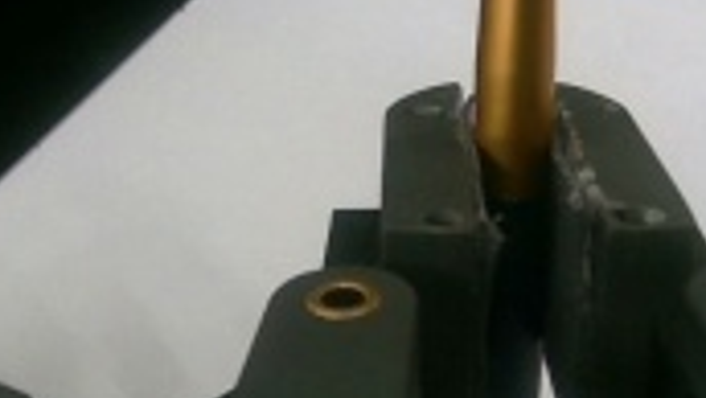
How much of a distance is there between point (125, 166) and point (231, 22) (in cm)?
11.1

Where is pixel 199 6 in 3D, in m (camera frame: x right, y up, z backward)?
(-0.097, 0.123, -0.579)

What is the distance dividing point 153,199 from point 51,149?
0.112 m

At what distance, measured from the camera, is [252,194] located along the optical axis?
0.442 m

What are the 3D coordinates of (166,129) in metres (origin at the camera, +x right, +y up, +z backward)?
(-0.103, 0.039, -0.510)

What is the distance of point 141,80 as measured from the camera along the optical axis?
0.554 m

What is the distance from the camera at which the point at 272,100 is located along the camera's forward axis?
481mm

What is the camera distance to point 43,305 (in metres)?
0.466

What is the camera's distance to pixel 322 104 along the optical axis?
46.0cm

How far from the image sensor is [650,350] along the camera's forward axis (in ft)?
0.264

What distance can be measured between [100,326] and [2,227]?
128 mm

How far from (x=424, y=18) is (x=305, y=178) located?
0.108 m

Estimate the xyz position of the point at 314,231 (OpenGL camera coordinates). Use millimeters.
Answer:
(-16, -15, -407)

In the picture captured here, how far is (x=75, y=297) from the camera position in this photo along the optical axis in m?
0.456

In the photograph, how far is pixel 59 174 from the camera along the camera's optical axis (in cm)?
53.1

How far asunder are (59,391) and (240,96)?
17.8 cm

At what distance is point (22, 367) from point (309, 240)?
15.7 centimetres

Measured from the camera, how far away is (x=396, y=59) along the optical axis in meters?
0.454
